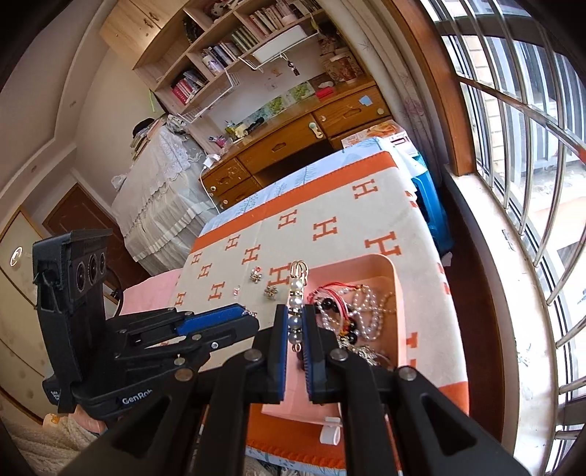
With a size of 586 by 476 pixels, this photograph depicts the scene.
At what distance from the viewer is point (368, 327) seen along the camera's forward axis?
221 mm

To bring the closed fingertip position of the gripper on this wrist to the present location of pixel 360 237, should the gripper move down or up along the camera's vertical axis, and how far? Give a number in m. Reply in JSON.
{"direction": "up", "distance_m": 0.058}

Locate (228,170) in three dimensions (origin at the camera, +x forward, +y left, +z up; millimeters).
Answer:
(1226, 388, 486)

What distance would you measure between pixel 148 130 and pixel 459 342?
1.989 m

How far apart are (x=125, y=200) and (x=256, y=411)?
2364 millimetres

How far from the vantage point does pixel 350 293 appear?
270 mm

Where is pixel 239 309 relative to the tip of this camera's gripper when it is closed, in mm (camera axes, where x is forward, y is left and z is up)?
(51, 47, -11)

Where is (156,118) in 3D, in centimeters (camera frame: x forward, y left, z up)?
(128.6, 107.8, 105.2)

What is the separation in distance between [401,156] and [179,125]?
139.6 centimetres

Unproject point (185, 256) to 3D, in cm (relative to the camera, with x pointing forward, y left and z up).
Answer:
(178.2, 93.4, -3.3)

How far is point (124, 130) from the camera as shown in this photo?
4.516ft

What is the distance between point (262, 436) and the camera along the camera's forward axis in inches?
7.88

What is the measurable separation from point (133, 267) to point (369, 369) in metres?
3.756

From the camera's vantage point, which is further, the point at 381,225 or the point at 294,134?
the point at 294,134

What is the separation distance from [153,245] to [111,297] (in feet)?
3.895

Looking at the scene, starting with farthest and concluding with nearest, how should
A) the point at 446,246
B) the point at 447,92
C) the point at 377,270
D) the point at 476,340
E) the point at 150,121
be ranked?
the point at 150,121 → the point at 446,246 → the point at 476,340 → the point at 447,92 → the point at 377,270

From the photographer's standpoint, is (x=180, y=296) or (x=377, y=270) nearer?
(x=377, y=270)

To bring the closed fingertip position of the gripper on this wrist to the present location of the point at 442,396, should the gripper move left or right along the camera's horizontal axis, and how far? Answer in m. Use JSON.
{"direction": "right", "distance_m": 0.047}

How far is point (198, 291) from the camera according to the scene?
509mm

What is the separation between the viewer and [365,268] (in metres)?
0.254

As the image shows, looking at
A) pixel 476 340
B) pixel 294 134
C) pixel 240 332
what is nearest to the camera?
pixel 240 332

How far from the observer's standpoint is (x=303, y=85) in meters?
1.197

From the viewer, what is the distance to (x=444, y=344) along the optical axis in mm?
167

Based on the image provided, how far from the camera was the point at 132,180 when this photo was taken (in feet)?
5.162

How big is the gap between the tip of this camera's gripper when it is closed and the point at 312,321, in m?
0.027

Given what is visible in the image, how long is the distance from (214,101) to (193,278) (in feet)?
3.782

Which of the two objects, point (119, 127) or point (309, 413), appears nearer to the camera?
point (309, 413)
